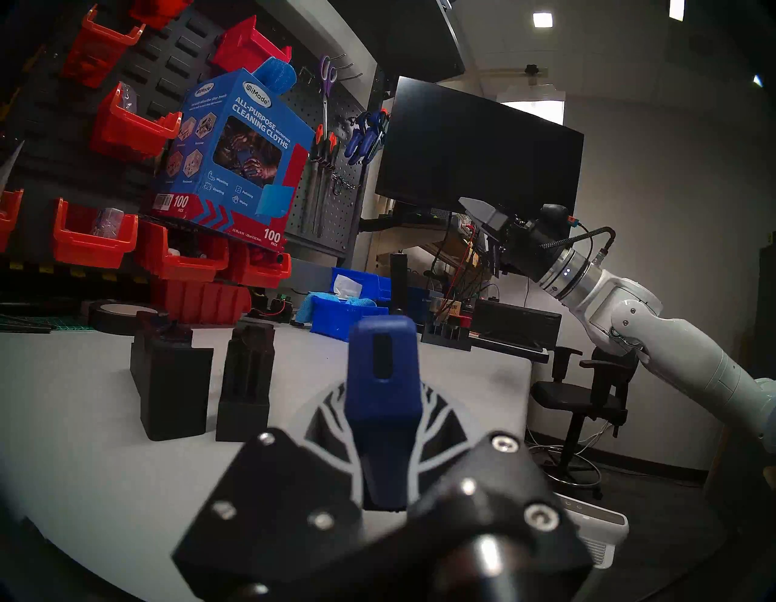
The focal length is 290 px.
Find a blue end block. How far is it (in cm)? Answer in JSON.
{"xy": [383, 408], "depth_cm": 9.3}
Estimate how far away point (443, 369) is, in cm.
51.3
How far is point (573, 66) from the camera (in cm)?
196.6
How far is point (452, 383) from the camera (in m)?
0.428
